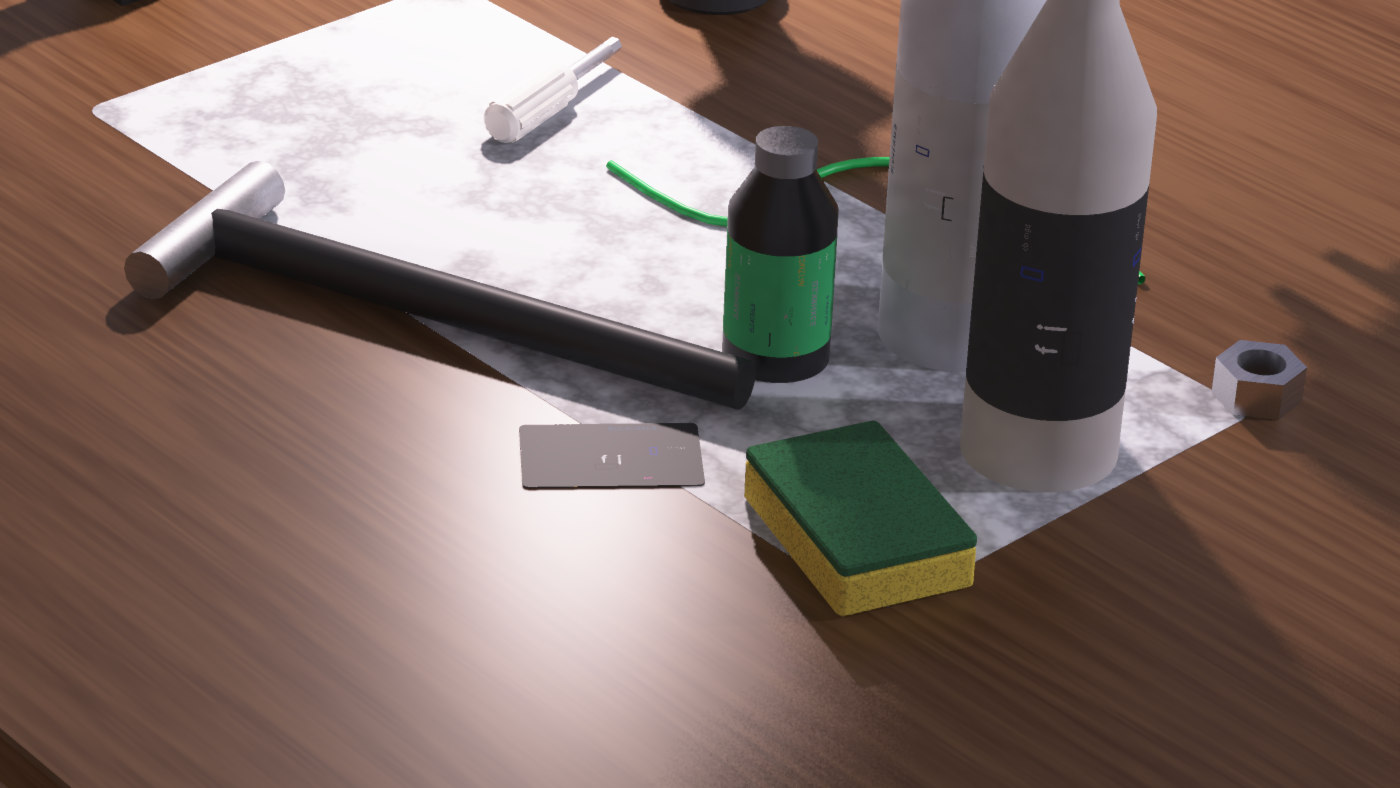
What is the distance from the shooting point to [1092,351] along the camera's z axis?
166.0 cm

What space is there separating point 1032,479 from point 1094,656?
0.431 ft

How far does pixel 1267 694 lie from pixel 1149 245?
39.3 cm

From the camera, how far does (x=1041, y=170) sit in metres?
1.610

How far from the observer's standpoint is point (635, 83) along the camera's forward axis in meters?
2.039

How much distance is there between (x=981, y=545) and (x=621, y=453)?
18.0cm

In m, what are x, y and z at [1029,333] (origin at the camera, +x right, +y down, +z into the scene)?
(0.151, -0.028, 1.655)

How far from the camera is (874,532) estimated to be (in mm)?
1614

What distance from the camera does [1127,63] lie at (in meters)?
1.603

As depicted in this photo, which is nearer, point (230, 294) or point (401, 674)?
point (401, 674)

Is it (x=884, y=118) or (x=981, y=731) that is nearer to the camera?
(x=981, y=731)

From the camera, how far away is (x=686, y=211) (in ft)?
6.260

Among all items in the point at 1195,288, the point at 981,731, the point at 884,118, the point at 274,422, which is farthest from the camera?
the point at 884,118

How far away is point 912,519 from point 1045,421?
3.73 inches

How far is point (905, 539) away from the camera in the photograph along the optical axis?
1.611 m

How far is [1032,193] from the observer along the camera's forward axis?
63.70 inches

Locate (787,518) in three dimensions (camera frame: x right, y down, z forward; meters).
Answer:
(0.040, 0.057, 1.638)
